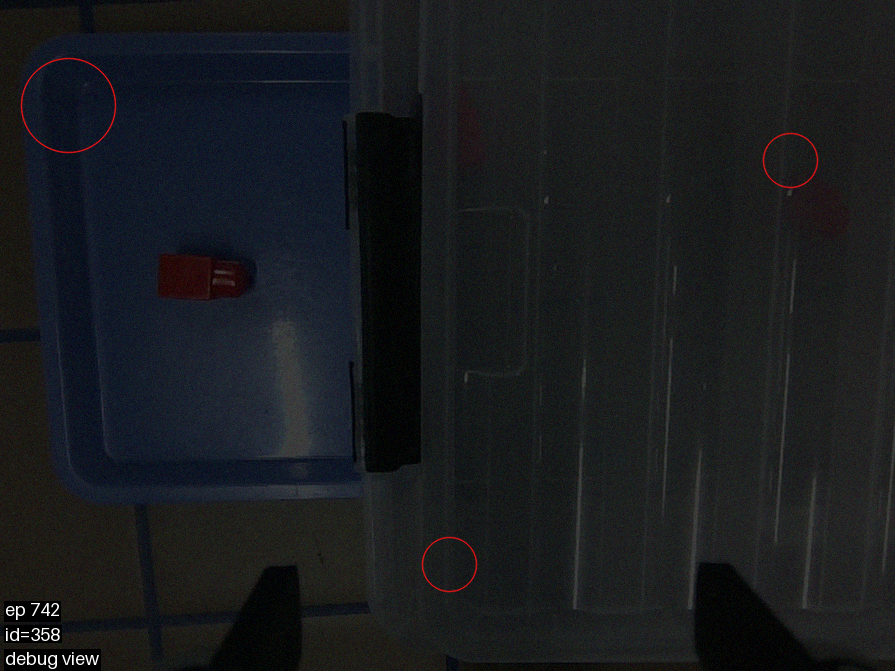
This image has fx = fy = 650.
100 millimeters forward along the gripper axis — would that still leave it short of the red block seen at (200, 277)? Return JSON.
{"answer": true}
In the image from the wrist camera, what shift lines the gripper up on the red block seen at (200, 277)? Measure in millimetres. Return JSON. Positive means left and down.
{"left_mm": 189, "down_mm": -68}
